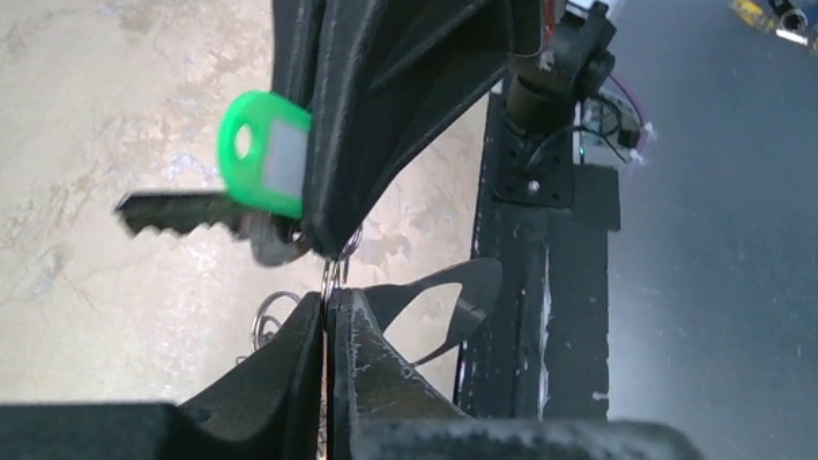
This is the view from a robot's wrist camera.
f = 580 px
**Question:** In OpenGL-style texture coordinates with v = 0 at the bottom of the image, which has the smaller v, the green tag seen at (263, 130) or the dark toothed key seen at (173, 212)?
**Answer:** The dark toothed key.

**Question:** If someone looks at a mirrored copy of this photo, which side, right or left, should they search for the dark toothed key seen at (173, 212)?
**Answer:** Right.

